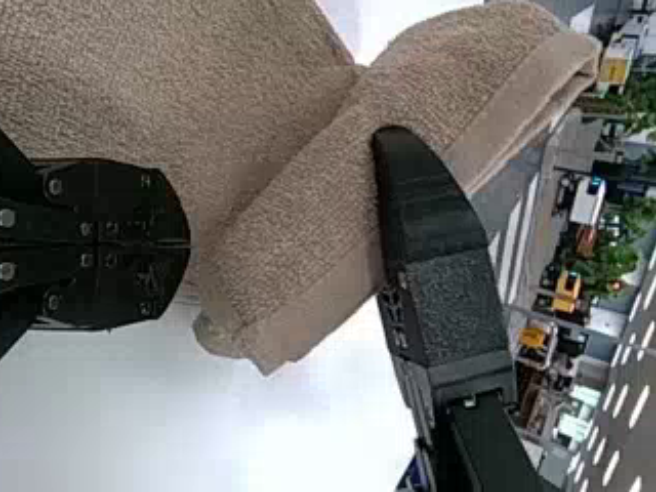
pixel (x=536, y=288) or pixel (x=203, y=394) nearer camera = pixel (x=203, y=394)
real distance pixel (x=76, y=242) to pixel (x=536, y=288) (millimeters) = 8680
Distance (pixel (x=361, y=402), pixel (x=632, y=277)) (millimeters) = 11083
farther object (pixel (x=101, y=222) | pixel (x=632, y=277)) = pixel (x=632, y=277)
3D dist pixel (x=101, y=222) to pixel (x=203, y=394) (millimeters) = 158
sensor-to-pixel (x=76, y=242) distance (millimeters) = 136
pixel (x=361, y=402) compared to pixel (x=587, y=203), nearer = pixel (x=361, y=402)
